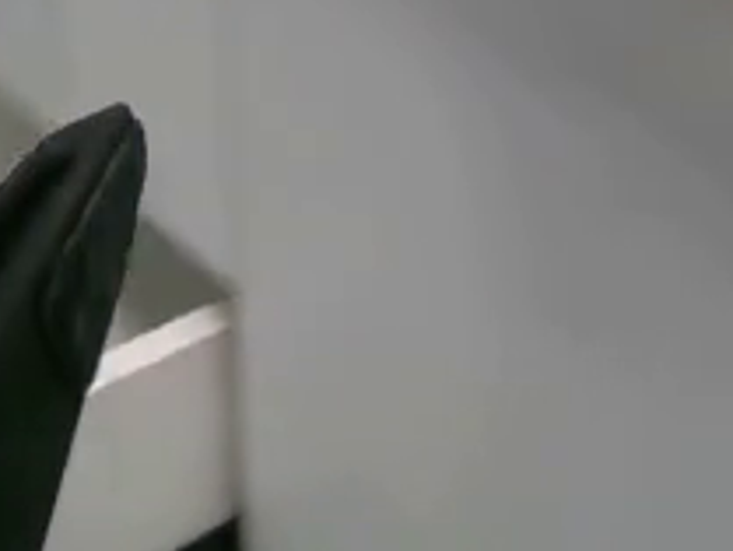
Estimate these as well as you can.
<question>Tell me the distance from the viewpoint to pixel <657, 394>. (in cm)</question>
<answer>28.0 cm</answer>
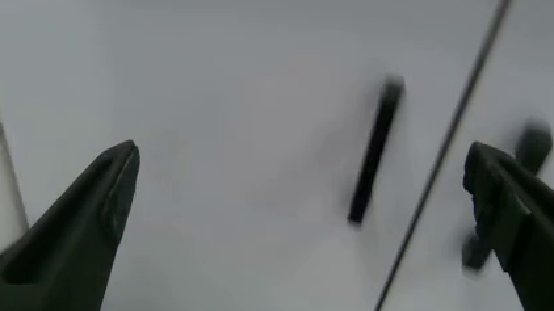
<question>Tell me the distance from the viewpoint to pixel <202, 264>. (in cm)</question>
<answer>36.9 cm</answer>
